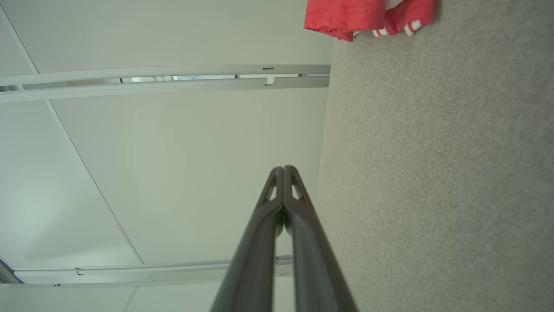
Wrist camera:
From the look of it, pixel (x=304, y=84) is 0.745 m from the camera.
From the look of it, pixel (x=115, y=145) is 0.806 m from the camera.
From the look of it, pixel (x=85, y=286) is 1.252 m from the camera.
From the look of it, pixel (x=386, y=176) is 0.226 m from the camera.
From the look of it, pixel (x=44, y=221) is 0.982 m from the camera.
From the look of it, pixel (x=310, y=17) is 0.265 m from the camera.
Going straight from pixel (x=115, y=145) to pixel (x=310, y=17) covers 0.864 m.
